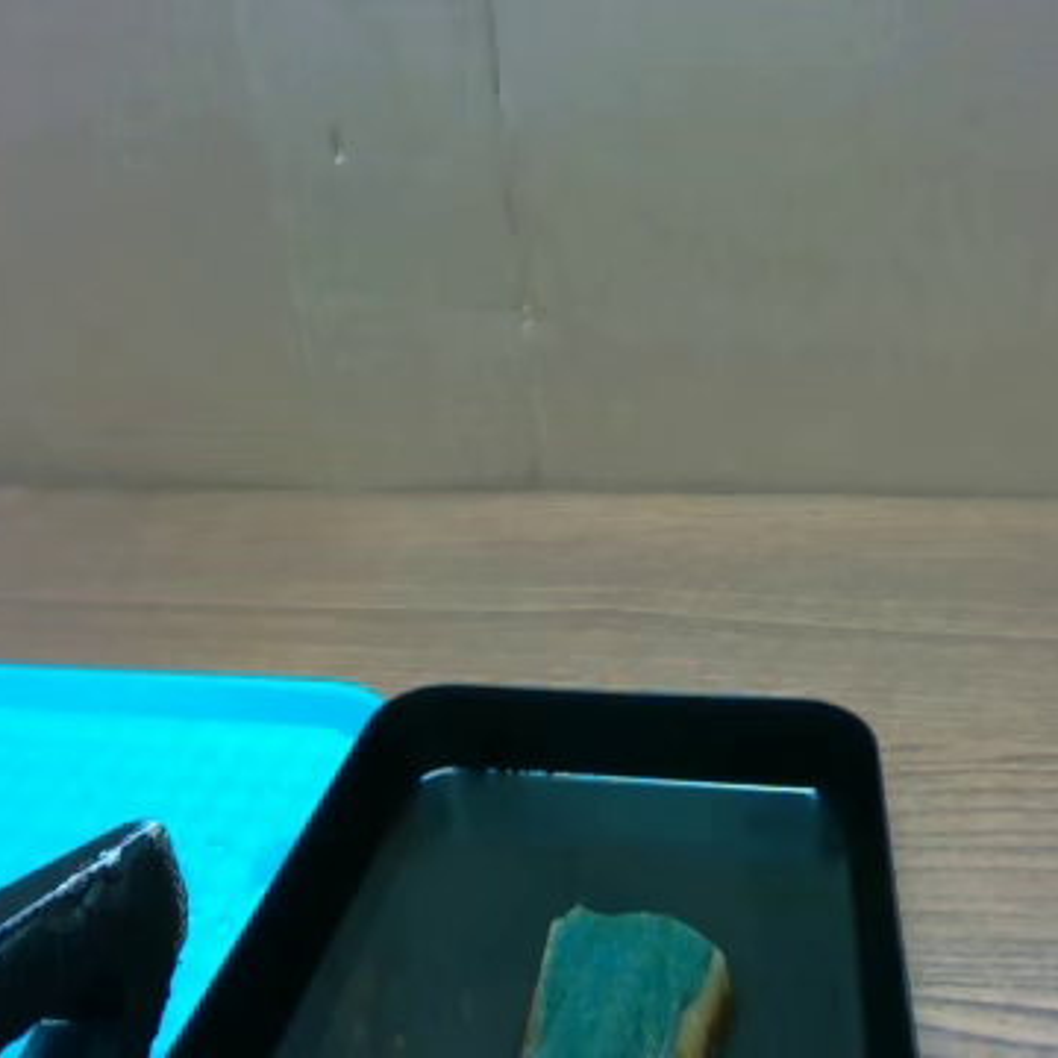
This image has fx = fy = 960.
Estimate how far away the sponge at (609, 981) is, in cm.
26.6
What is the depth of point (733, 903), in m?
0.319
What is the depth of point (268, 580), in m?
0.554
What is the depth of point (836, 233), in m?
0.557
